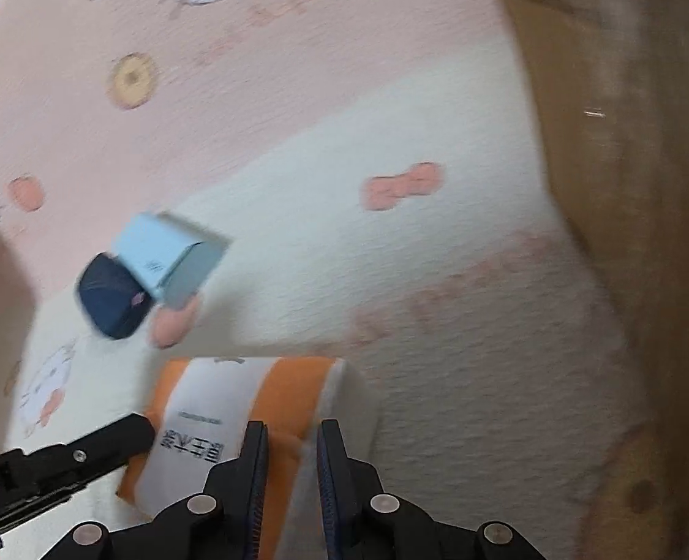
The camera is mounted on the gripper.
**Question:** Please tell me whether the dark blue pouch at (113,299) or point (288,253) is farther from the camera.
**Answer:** dark blue pouch at (113,299)

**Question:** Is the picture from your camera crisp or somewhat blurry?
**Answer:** Somewhat blurry

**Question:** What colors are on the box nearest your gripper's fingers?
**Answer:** Orange and white

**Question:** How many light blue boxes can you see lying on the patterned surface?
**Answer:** There is one light blue box.

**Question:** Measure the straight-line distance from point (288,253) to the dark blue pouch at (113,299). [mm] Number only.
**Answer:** 176

